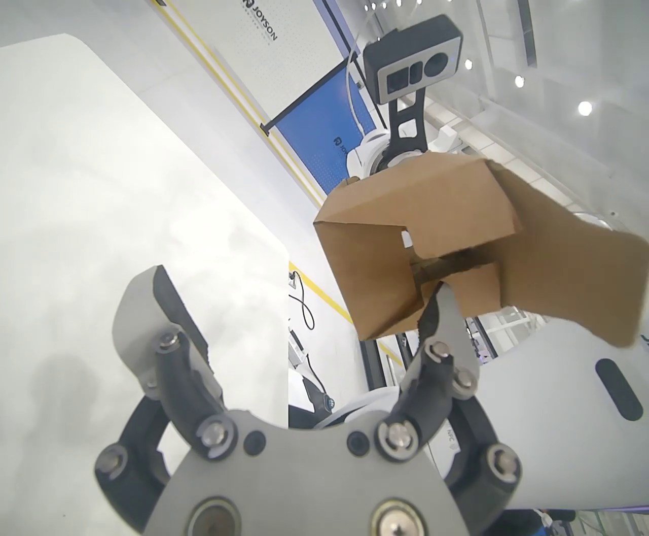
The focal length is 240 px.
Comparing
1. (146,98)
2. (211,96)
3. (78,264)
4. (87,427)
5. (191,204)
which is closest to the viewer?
(87,427)

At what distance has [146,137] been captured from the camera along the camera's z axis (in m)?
0.398

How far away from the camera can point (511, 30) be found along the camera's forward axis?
3.235m

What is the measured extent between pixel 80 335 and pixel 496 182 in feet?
1.112

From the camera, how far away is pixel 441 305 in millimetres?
106

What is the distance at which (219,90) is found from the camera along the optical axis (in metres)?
2.228

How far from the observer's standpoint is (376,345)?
2.646 meters

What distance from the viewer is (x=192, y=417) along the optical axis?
60mm

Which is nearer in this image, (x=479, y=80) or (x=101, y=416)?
(x=101, y=416)

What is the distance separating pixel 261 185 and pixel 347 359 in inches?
66.48

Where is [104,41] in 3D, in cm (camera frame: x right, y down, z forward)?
(-117.5, -131.6, 121.7)

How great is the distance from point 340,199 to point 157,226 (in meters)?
0.326

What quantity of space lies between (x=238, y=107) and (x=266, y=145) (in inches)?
17.28

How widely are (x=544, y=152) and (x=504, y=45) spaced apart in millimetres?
1848

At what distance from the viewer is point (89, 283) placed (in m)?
0.247

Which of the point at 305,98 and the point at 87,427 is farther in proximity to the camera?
the point at 305,98

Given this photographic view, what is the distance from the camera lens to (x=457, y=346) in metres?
0.088

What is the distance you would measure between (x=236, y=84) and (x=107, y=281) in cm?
296.2

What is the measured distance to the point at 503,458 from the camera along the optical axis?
61 millimetres

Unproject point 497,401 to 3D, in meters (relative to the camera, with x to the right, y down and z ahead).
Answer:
(0.277, 0.191, 0.342)

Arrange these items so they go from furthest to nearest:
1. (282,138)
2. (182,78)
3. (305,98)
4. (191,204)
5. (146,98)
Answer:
(282,138)
(305,98)
(182,78)
(146,98)
(191,204)

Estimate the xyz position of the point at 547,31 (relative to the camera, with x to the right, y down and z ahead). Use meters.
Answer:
(3.236, -3.281, 2.779)

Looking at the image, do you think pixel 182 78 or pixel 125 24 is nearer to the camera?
pixel 125 24
